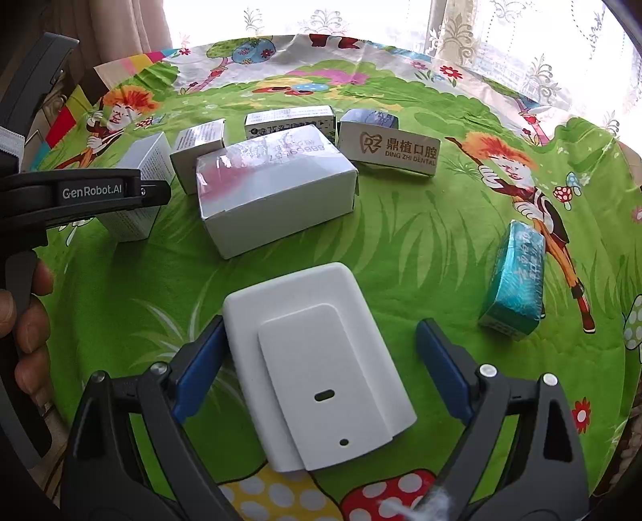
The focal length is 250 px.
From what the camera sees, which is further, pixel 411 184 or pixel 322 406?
pixel 411 184

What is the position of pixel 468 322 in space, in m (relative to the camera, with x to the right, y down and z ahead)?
(0.080, 0.041, 0.117)

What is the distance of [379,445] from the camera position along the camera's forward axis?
67 millimetres

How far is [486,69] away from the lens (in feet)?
1.013

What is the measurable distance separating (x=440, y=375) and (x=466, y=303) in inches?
2.25

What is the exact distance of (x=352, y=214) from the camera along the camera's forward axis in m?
0.157

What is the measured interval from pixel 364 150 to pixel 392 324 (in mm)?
124

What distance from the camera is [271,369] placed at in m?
0.083

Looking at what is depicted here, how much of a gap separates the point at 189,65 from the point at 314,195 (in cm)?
52.7

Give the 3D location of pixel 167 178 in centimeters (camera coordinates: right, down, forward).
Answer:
(-13.1, -5.9, 17.0)

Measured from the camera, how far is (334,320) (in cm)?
9.5

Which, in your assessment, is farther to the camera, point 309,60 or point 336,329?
point 309,60

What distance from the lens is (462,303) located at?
0.124 m

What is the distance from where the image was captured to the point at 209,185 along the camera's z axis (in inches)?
4.95

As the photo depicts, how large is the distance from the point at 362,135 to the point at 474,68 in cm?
40.4

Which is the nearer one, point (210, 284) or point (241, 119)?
point (210, 284)

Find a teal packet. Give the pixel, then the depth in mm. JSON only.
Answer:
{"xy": [515, 281], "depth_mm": 101}

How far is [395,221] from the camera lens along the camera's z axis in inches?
6.15

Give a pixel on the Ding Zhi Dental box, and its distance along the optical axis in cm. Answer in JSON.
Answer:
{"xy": [389, 151], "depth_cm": 17.0}
